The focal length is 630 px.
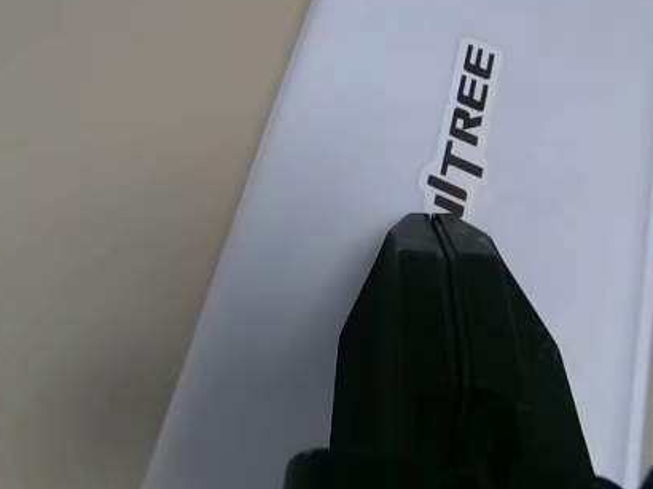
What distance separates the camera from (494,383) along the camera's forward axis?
0.07 m

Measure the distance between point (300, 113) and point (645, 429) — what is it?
0.334 feet

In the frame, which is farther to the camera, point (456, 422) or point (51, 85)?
point (51, 85)

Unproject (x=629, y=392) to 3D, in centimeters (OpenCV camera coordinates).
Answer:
(6.1, 3.0, 12.3)

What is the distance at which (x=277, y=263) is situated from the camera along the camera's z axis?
12.7 centimetres

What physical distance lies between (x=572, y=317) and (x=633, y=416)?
23 mm

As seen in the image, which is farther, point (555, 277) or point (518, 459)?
point (555, 277)

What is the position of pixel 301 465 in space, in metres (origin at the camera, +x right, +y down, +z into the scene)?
(-0.002, 0.021, 0.062)

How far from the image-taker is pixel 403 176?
0.433 feet

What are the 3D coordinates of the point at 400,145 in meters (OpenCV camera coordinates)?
(0.016, -0.021, 0.134)

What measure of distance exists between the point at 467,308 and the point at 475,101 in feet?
0.22

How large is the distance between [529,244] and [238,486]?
0.07m

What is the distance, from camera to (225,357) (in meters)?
0.12

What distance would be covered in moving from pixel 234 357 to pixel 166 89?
0.247 feet

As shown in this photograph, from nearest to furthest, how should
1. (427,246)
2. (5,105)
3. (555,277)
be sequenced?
1. (427,246)
2. (555,277)
3. (5,105)

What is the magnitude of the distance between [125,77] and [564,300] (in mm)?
121

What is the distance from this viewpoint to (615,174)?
130 mm

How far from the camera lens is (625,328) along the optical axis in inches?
4.97

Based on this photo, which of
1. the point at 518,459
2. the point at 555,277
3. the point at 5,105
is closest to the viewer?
the point at 518,459

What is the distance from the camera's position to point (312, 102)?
0.14m

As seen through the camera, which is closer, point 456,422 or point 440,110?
point 456,422

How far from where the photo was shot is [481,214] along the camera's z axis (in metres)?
0.13

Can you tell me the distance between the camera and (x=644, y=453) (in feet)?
0.43
